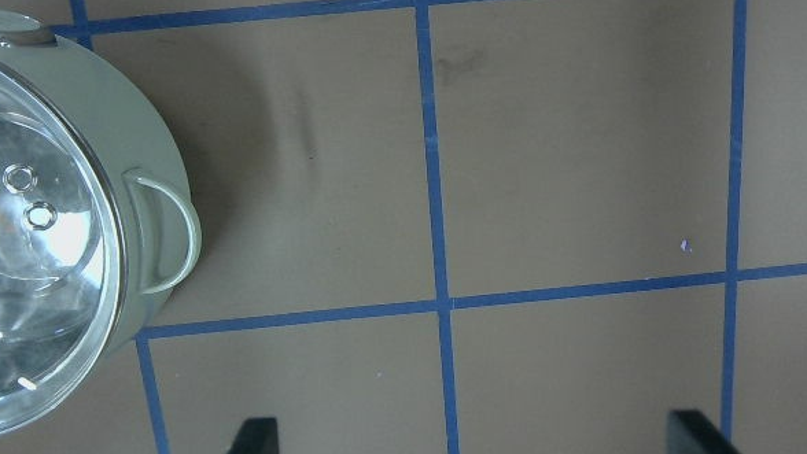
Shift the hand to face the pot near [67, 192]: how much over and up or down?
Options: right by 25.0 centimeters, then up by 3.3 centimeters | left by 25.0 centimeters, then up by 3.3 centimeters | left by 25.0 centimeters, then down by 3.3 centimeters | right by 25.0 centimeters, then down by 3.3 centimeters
left by 25.0 centimeters, then up by 3.3 centimeters
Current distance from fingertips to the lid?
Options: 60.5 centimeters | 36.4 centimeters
36.4 centimeters
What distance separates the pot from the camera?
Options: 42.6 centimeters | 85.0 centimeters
42.6 centimeters
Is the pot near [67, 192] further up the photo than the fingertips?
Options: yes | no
yes
